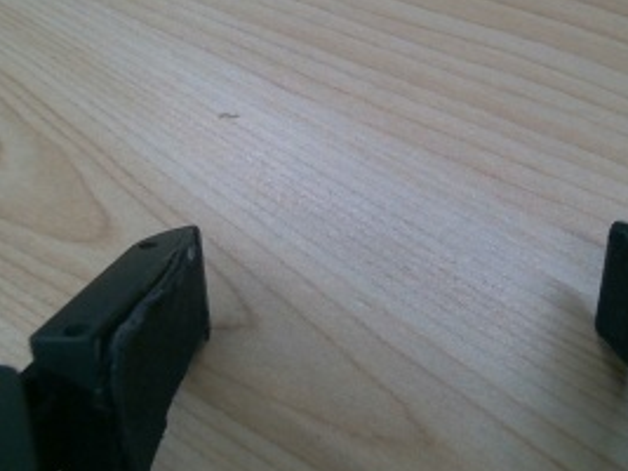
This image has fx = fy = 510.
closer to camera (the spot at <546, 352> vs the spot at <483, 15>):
the spot at <546, 352>
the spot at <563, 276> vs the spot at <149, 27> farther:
the spot at <149, 27>
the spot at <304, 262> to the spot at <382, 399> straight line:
3 centimeters
